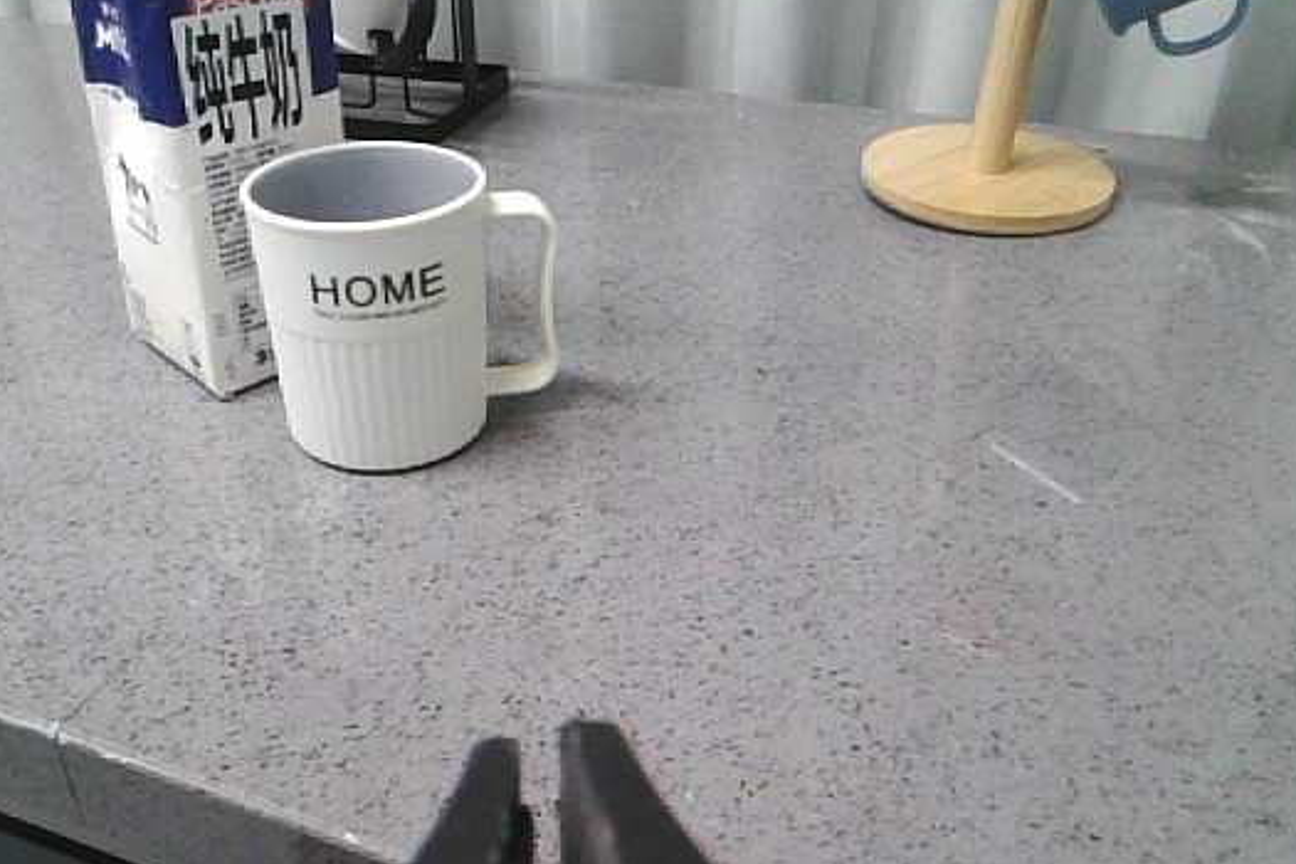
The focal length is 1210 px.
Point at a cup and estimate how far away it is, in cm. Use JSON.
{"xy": [369, 230], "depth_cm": 35.2}
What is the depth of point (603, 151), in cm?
69.7
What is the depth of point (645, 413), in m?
0.45
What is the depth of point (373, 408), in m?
0.40
